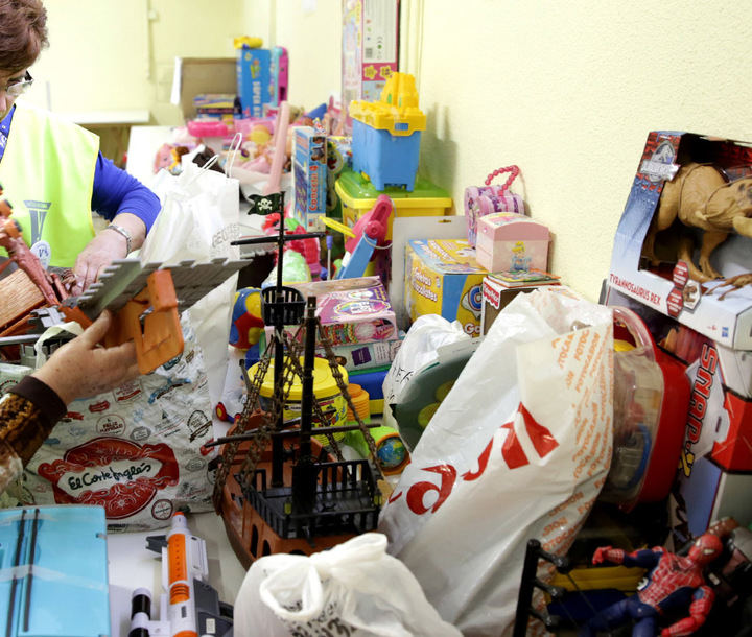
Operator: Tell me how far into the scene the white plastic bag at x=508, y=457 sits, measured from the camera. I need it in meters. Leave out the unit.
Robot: 1.38
